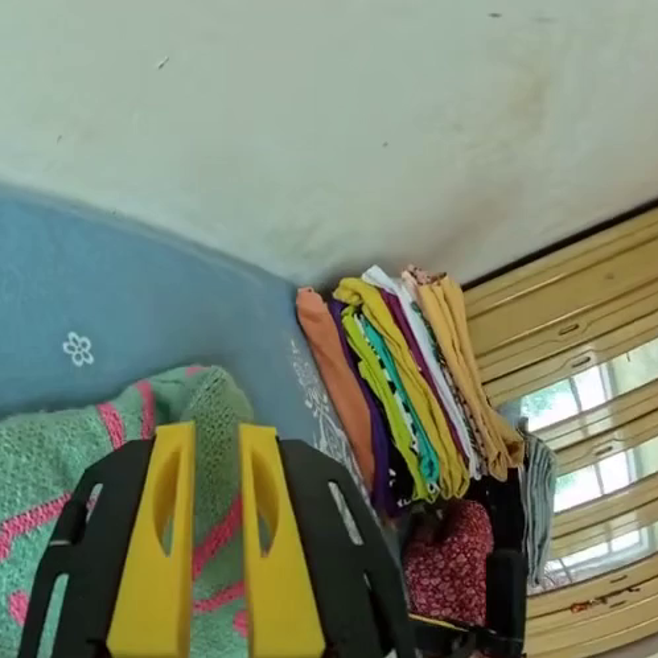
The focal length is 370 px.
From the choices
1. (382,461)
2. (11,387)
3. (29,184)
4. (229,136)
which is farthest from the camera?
(382,461)

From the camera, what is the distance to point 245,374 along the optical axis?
1.643 ft

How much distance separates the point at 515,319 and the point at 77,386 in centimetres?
228.4

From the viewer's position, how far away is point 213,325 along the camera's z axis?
1.582 ft

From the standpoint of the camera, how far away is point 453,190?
2.776 feet

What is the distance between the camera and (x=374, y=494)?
792 millimetres

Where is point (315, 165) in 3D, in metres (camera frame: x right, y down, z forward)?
(-0.009, -0.247, 0.558)

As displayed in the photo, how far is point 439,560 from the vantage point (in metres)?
0.761

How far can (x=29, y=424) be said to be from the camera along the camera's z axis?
0.164 metres

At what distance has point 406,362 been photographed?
31.13 inches

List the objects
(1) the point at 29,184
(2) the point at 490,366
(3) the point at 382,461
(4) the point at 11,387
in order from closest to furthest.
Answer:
(4) the point at 11,387
(1) the point at 29,184
(3) the point at 382,461
(2) the point at 490,366

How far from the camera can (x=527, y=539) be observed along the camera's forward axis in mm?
1033

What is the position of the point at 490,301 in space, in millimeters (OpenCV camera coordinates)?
(956, -199, 2190)

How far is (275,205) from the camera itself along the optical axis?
0.602 metres

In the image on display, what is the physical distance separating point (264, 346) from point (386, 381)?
320 mm

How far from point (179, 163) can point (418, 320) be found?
563mm

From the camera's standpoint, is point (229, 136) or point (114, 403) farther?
point (229, 136)

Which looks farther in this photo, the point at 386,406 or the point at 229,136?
the point at 386,406

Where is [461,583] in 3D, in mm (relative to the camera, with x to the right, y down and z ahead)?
(354, 549, 724)

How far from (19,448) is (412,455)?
0.759m

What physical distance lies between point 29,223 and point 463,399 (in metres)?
0.791

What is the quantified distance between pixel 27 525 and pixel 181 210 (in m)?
0.448

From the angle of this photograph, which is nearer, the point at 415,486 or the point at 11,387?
the point at 11,387
